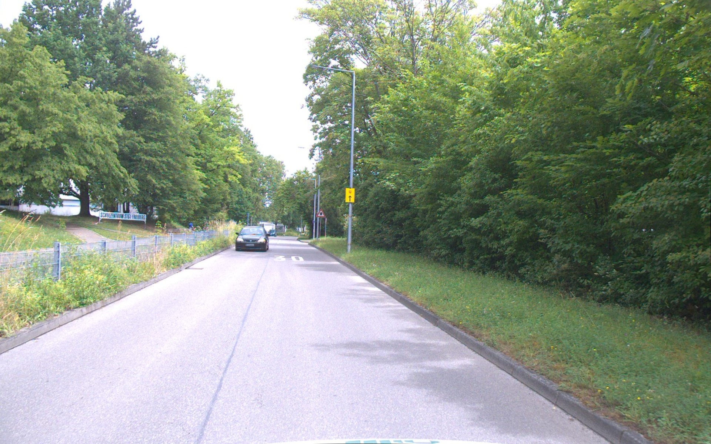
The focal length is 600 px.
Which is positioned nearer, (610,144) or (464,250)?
(610,144)

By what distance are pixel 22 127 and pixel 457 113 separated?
93.4ft

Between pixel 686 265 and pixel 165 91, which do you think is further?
pixel 165 91

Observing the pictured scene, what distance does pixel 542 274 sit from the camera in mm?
12495

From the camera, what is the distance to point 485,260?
16.1 metres

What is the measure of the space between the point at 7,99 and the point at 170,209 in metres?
19.1

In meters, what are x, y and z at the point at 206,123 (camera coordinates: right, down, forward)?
(-17.15, -9.97, 66.04)

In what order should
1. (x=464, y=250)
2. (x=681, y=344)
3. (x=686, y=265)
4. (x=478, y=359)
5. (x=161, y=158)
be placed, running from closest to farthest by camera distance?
(x=681, y=344)
(x=478, y=359)
(x=686, y=265)
(x=464, y=250)
(x=161, y=158)

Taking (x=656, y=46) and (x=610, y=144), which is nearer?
(x=656, y=46)

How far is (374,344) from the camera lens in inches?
299

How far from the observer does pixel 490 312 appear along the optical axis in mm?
8191

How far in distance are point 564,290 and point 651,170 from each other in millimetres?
3512

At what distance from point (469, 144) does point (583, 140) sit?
5.87 metres

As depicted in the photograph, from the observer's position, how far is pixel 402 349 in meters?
7.35

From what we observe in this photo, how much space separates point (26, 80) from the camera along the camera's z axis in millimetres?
33347

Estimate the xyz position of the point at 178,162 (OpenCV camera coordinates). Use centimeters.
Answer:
(-1614, -469, 5269)

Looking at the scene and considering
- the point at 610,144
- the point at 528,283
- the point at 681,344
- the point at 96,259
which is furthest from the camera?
the point at 528,283

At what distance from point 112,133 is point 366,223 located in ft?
74.0

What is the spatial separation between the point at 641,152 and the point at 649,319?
232 cm

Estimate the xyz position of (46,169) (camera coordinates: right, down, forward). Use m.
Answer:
(-17.91, -2.65, 33.97)

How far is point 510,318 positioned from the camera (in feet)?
25.9

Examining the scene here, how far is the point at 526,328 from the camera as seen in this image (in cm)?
720

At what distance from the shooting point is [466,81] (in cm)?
1827
